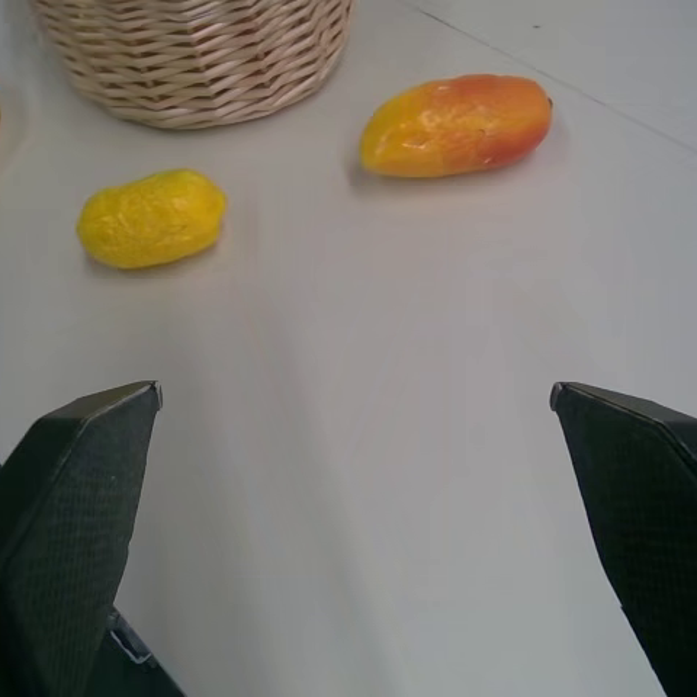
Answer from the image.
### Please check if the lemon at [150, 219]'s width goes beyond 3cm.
yes

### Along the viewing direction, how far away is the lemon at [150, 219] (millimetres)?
It's roughly 282mm from the lens.

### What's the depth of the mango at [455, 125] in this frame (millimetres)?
I'd say 300mm.

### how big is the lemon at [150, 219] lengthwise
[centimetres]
It's about 7.5cm long.

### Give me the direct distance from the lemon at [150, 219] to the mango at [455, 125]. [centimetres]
Approximately 16.5cm.

